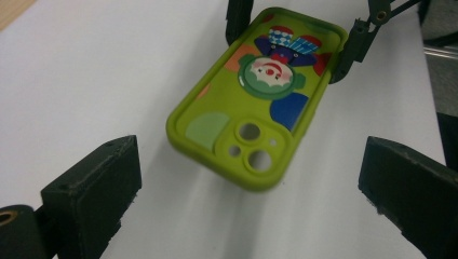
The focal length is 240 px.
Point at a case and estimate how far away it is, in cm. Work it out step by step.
Location: (254, 108)
Edges: (213, 66), (311, 117)
Apparent size = √((311 - 213)² + (117 - 66)²) = 110 px
Real size ≈ 7.2 cm
Distance from the camera = focal length · real size / apparent size = 240 · 7.2 / 110 = 15.7 cm
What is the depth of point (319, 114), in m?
0.227
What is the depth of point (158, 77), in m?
0.254
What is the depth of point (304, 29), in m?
0.182
